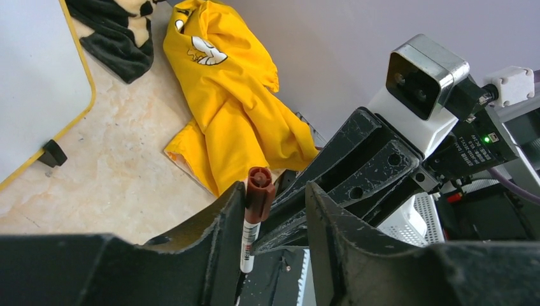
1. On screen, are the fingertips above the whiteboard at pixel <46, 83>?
No.
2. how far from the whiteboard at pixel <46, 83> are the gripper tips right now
282 millimetres away.
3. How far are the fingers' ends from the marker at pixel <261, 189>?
Looks like 26 millimetres.
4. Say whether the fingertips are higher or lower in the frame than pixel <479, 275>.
The fingertips are higher in the frame.
